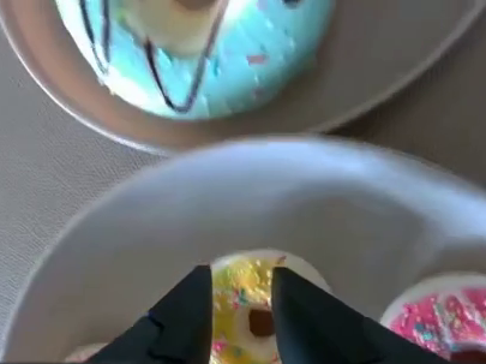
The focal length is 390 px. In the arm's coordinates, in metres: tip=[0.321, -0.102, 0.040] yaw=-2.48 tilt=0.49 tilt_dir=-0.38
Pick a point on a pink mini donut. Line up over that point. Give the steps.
Pink mini donut: pixel (468, 327)
Going straight down, the gripper lands at: (254, 284)
Offset right in the picture ≈ 0.058 m
Offset up in the picture ≈ -0.010 m
Picture right, in the arm's axes = (cos(yaw), sin(yaw)) = (cos(-2.48), sin(-2.48)) = (-0.789, -0.614)
Picture up, in the arm's axes = (-sin(yaw), cos(yaw)) = (0.614, -0.789)
Move = offset right × picture right + offset up × picture up = 0.058 × (-0.789, -0.614) + (-0.010) × (0.614, -0.789) = (-0.052, -0.028) m
Target = tip + move = (0.321, -0.102) + (-0.052, -0.028) = (0.269, -0.130) m
Length of the move = √((-0.052)² + (-0.028)²) = 0.059 m
Already lined up (within 0.02 m)? 0.059 ≥ 0.02, so no
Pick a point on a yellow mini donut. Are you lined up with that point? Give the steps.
Yellow mini donut: pixel (243, 336)
Going straight down, the gripper lands at: (254, 284)
Offset right in the picture ≈ -0.004 m
Offset up in the picture ≈ -0.016 m
Picture right, in the arm's axes = (cos(yaw), sin(yaw)) = (cos(-2.48), sin(-2.48)) = (-0.789, -0.614)
Picture up, in the arm's axes = (-sin(yaw), cos(yaw)) = (0.614, -0.789)
Move = offset right × picture right + offset up × picture up = -0.004 × (-0.789, -0.614) + (-0.016) × (0.614, -0.789) = (-0.007, 0.015) m
Target = tip + move = (0.321, -0.102) + (-0.007, 0.015) = (0.314, -0.087) m
Length of the move = √((-0.007)² + 0.015²) = 0.017 m
Lined up (within 0.02 m)? 0.017 < 0.02, so yes
